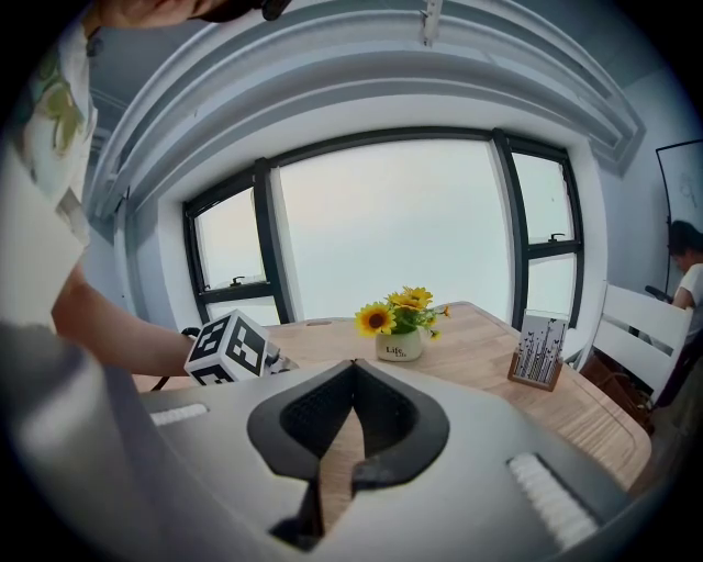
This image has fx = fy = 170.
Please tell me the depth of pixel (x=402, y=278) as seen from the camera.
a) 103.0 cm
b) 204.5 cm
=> a
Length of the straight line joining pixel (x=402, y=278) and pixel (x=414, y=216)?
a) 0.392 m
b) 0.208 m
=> a
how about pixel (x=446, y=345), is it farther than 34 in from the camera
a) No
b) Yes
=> a
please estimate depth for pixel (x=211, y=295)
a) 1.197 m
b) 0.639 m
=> a
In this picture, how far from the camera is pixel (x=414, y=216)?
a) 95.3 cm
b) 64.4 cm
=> a
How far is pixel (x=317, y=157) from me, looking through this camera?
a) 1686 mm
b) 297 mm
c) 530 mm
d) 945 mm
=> d
